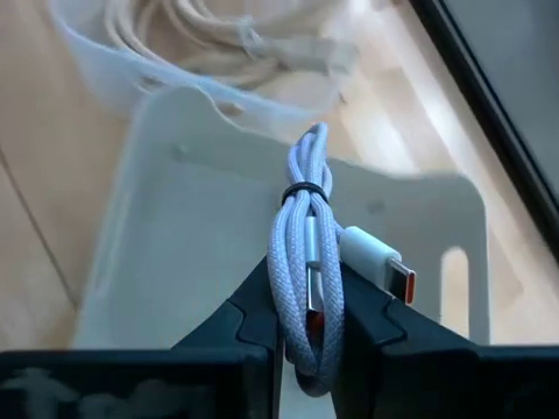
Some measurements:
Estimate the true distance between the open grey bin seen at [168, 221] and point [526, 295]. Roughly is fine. about 304 mm
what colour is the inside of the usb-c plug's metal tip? orange-red
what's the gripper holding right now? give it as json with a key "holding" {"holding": "bundled usb cable"}
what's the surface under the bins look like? it's a light wood-look surface with plank-style markings and some shiny reflections.
